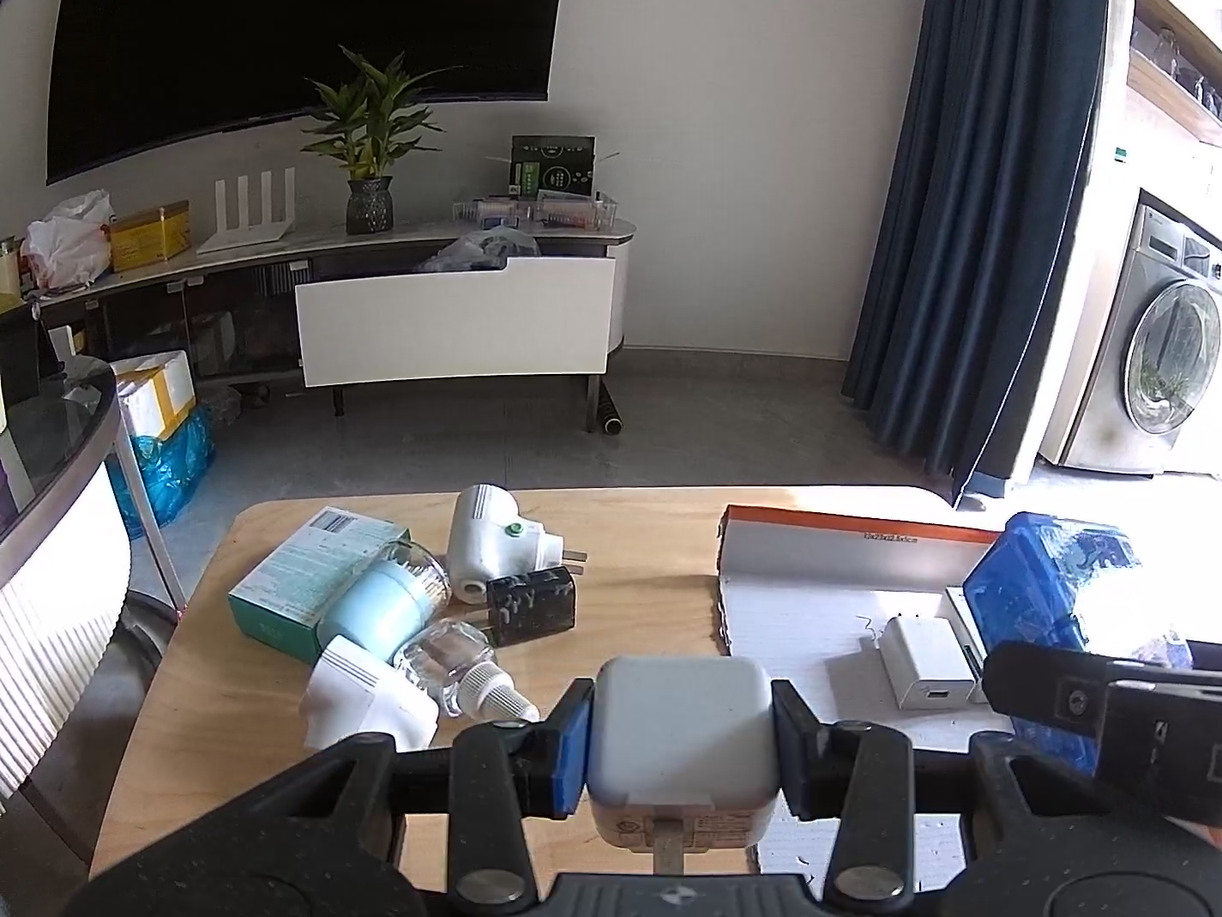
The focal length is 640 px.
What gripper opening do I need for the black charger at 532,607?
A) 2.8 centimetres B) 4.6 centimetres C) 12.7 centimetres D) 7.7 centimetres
B
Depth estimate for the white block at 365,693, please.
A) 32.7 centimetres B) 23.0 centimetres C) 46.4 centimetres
B
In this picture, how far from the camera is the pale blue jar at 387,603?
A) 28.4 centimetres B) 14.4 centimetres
A
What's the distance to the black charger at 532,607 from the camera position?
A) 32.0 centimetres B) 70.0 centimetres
A
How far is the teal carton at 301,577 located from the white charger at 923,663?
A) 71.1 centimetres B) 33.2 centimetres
B
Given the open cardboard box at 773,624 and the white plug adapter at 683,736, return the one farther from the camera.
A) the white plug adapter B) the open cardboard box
B
